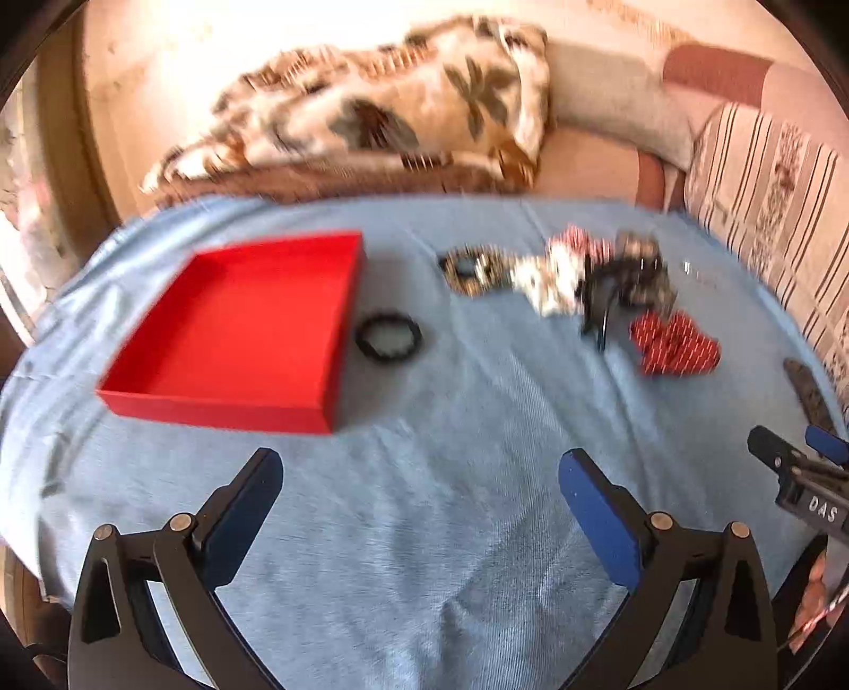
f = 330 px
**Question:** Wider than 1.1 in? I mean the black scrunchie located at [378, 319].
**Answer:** Yes.

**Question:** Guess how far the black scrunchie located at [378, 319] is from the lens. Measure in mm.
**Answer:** 292

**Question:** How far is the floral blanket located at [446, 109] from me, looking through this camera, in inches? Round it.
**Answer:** 16

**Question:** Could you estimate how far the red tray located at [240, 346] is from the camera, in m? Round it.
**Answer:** 0.27

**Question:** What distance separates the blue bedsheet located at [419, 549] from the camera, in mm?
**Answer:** 156

